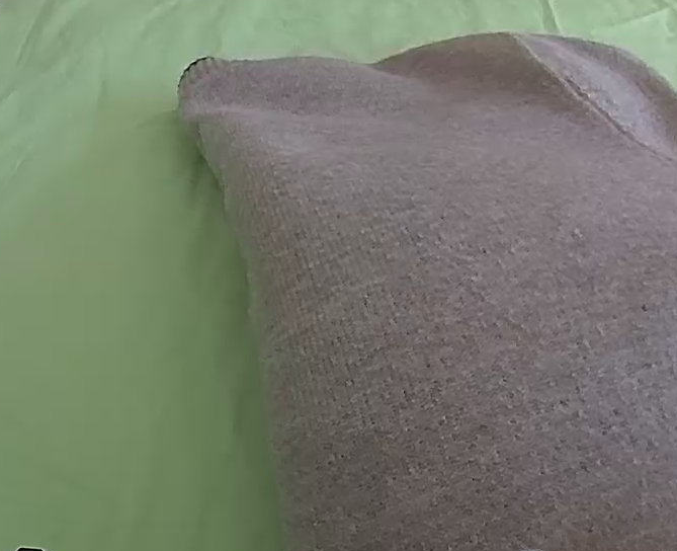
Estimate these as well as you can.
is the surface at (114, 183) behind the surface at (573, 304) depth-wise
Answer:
Yep.
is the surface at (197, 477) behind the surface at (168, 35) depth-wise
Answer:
Nope.
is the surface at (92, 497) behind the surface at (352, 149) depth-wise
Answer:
Nope.
